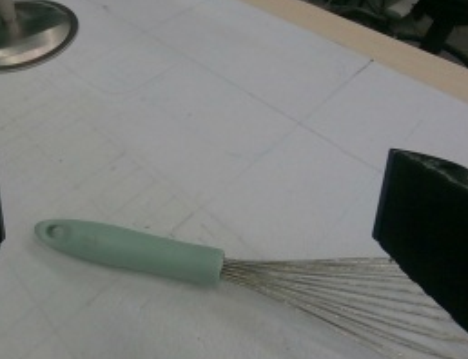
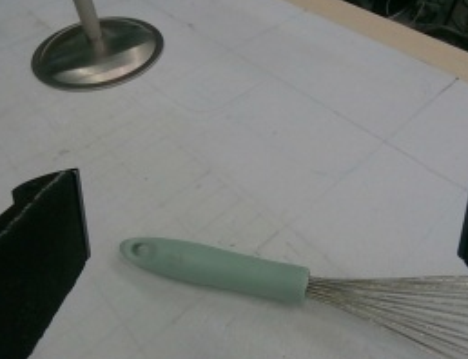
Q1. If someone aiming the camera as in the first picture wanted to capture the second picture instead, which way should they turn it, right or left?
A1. left

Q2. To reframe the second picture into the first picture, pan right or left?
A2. right

